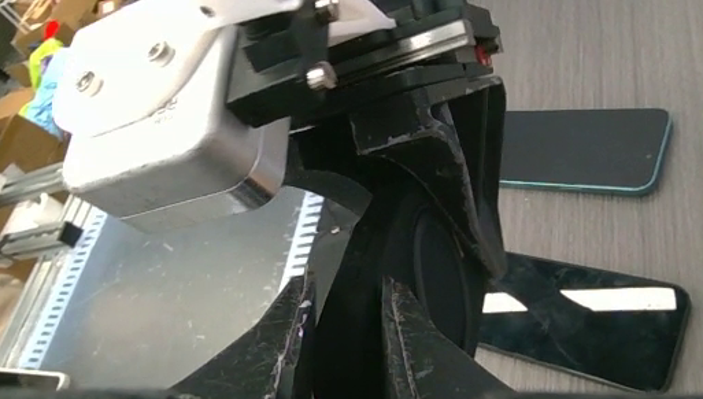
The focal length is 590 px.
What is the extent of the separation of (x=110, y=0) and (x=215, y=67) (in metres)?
3.264

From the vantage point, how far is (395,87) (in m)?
0.149

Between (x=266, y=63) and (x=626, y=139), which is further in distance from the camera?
(x=626, y=139)

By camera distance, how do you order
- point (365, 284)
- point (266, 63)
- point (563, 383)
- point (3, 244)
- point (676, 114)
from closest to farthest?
1. point (266, 63)
2. point (365, 284)
3. point (563, 383)
4. point (676, 114)
5. point (3, 244)

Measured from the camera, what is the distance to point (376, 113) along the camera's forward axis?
15.4 cm

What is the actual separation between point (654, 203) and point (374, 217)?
0.956 ft

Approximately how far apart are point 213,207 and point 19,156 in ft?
8.243

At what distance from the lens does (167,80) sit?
0.362ft

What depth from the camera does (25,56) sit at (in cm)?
310.8

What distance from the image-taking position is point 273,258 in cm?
56.3

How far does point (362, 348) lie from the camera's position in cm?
13.2

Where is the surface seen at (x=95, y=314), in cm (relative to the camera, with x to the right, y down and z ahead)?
(-29.1, 13.1, 67.1)

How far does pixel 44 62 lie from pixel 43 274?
2.143 metres

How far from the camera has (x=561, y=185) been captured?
43.2 centimetres

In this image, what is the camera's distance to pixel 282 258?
1.821 ft

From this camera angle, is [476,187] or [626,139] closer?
[476,187]

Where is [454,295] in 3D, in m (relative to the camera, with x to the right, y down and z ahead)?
(0.035, 0.033, 0.199)

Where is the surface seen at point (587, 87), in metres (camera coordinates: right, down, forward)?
(0.189, -0.090, 0.473)

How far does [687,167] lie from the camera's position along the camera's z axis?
15.46 inches

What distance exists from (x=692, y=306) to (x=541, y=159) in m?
0.154

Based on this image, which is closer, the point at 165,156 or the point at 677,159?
the point at 165,156

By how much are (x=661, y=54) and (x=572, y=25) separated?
89mm

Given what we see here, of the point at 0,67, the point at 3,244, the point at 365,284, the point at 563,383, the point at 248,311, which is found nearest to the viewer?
the point at 365,284
